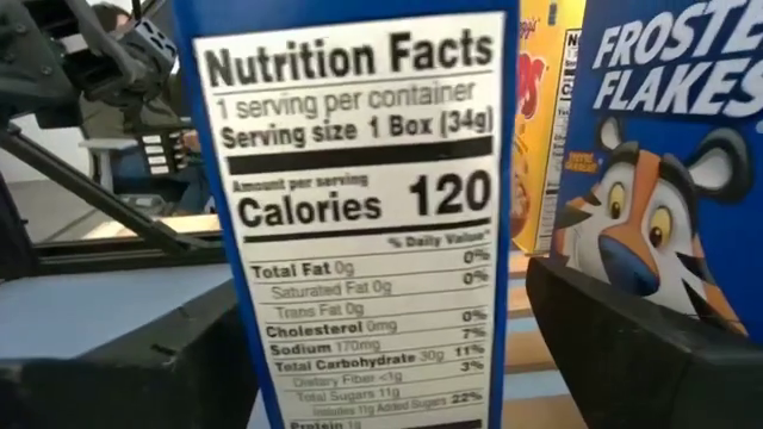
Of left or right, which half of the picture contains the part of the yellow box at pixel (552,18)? right
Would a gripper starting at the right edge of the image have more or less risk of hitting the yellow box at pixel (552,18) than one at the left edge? more
